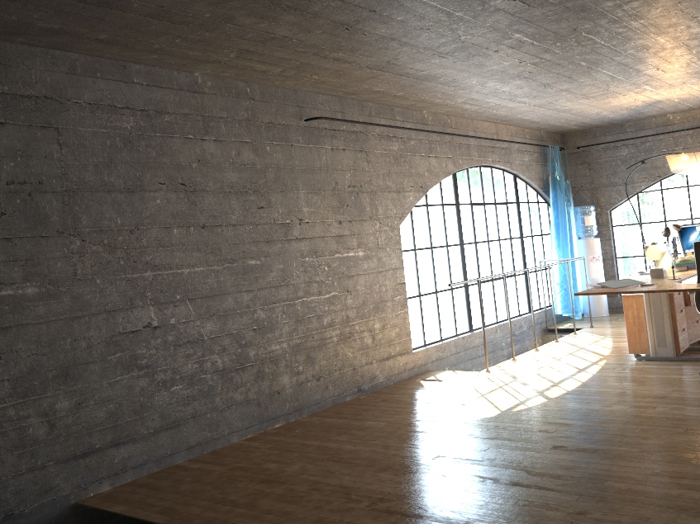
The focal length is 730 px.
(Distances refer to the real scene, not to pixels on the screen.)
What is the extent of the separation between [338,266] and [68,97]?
263cm

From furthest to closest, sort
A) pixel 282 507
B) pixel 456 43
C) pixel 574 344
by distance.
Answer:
pixel 574 344 → pixel 456 43 → pixel 282 507

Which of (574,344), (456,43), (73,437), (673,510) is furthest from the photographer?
(574,344)

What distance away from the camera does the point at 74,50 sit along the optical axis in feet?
13.4

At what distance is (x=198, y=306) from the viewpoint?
15.7 ft

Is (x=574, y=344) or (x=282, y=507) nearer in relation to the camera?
(x=282, y=507)

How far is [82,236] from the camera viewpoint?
412 cm

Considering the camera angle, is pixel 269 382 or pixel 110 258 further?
pixel 269 382

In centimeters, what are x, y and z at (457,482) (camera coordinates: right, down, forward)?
(54, 110, 377)

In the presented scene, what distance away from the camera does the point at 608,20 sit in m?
4.64

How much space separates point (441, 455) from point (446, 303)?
92.8ft

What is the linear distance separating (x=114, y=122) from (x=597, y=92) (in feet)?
16.0

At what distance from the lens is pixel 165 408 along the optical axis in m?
4.53

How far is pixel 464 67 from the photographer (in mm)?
5528

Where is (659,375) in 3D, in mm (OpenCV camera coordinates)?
(2395, 878, 5817)

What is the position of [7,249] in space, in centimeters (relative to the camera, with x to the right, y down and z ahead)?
(-179, -6, 377)

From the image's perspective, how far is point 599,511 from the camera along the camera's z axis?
3238 mm

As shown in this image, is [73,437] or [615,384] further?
[615,384]

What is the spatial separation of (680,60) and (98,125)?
15.5 feet

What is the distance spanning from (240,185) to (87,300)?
1471 mm

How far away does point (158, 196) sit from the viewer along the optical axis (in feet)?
15.0

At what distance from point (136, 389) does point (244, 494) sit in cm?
98

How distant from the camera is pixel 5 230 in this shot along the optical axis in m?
3.76
